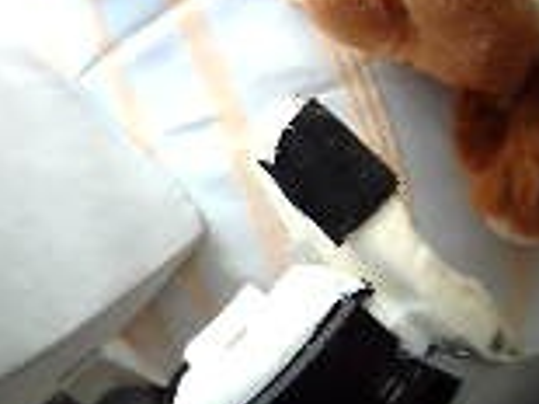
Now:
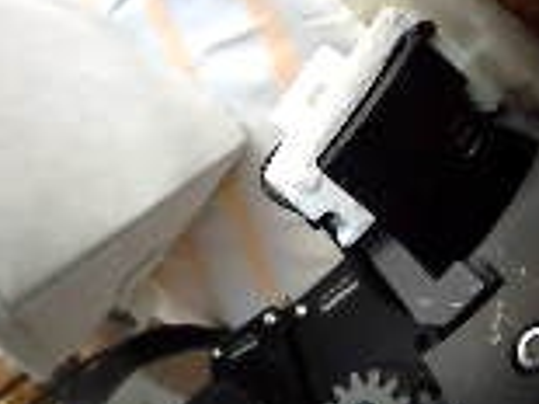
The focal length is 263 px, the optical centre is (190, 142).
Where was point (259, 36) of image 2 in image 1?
[218, 124]
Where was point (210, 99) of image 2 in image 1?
[169, 184]
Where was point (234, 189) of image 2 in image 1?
[193, 274]
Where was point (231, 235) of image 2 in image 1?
[193, 314]
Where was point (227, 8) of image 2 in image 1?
[188, 89]
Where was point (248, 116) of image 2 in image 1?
[206, 205]
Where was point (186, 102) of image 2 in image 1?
[139, 193]
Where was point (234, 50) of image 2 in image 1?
[193, 136]
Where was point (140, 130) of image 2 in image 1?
[80, 236]
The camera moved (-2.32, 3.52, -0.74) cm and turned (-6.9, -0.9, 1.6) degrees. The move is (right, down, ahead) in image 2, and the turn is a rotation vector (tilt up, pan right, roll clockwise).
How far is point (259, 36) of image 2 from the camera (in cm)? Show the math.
In image 1: (218, 124)
Lens distortion: too large to triangulate
Estimated depth ≈ 14.3 cm
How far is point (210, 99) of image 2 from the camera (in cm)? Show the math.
In image 1: (169, 184)
Lens distortion: small
Corrected for the turn = (169, 184) rotated by (6.9, 0.9, -1.6) degrees = (174, 152)
Parallax in y = 152 - 99 = 53 px
Pixels from centre = 152 - 142 = 10 px
Depth = (focal length × move down - pixels from centre × move ahead) / parallax = (263 × 3.52 - 10 × (-0.74)) / 53 = (925.76 - (-7.4)) / 53 = 933.16 / 53 = 17.6 cm
